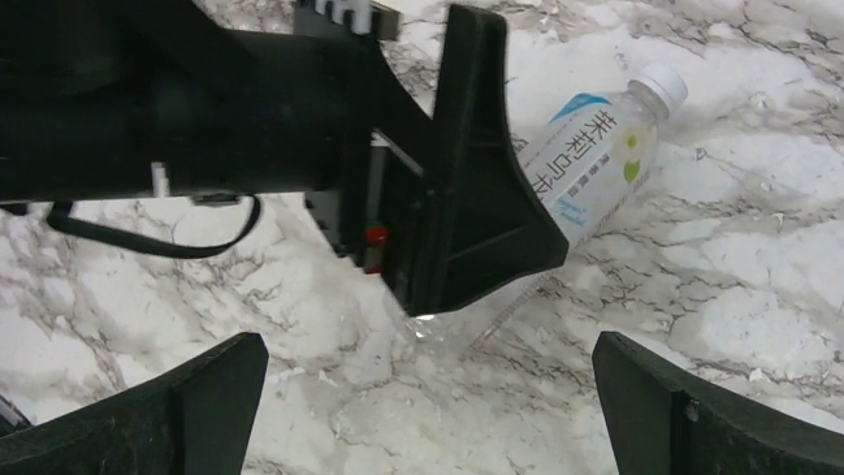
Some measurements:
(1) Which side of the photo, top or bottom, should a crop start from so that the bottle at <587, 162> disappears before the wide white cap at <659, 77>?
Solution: bottom
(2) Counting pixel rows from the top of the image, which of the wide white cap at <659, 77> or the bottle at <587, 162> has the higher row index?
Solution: the bottle
